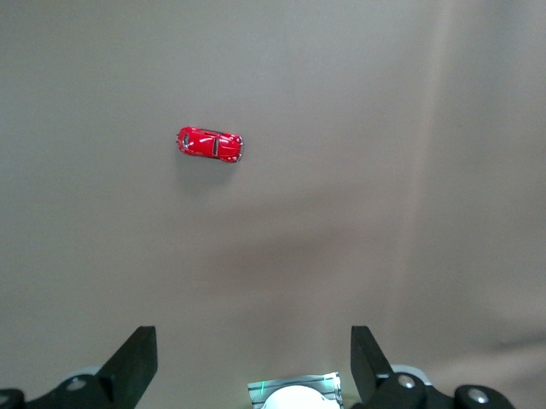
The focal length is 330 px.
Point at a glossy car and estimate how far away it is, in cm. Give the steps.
Position in the image: (196, 141)
Edge pixels: (178, 138), (242, 150)
Size in the image = √((242 - 178)² + (150 - 138)²) = 65 px
True size ≈ 10.8 cm
Depth = focal length × true size / size in the image = 330 × 10.8 / 65 = 54.8 cm
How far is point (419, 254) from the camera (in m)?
0.621
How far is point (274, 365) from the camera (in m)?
0.680
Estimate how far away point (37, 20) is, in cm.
52.9
